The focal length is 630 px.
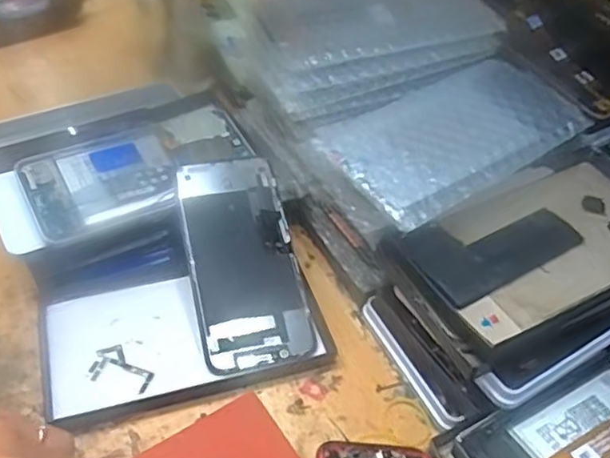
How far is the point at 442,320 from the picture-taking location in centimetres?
35.3

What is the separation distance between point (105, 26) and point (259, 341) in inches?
16.83

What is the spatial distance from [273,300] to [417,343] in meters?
0.095

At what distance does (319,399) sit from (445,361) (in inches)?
3.13

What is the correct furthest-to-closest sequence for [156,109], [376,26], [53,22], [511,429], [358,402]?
[53,22]
[156,109]
[376,26]
[358,402]
[511,429]

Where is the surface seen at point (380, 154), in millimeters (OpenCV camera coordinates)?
(45, -45, 374)

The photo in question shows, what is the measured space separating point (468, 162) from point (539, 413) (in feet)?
0.480

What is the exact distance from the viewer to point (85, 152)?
0.435 m

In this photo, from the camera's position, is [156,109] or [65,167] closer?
[65,167]

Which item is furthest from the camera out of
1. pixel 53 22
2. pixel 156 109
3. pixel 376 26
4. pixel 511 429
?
pixel 53 22

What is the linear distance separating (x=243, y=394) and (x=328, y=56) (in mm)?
217

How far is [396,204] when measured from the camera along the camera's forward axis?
35.2 centimetres

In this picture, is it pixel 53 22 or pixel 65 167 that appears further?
pixel 53 22

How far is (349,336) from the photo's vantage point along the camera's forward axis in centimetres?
41.2

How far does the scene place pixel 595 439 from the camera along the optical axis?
1.113 feet

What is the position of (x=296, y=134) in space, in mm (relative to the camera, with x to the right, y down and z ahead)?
(-6, -64, 426)

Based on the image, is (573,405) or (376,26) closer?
(573,405)

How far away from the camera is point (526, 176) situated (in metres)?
0.416

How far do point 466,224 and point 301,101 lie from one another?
0.423 feet

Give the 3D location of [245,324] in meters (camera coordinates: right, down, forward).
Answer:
(-0.038, 0.060, 0.395)

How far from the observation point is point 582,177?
0.418 m

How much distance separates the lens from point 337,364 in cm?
39.8

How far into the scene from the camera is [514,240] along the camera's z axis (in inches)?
14.73
